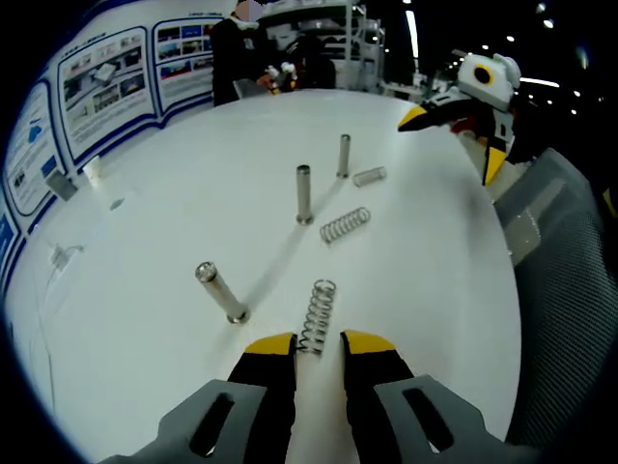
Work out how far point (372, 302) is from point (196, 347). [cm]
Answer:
around 13.3 cm
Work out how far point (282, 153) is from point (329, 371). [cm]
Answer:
around 31.8 cm
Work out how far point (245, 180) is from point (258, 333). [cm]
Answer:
around 20.4 cm
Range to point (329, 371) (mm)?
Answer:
around 108 mm
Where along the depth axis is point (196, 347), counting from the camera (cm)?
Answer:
around 11.2 cm
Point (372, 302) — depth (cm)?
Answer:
around 14.2 cm
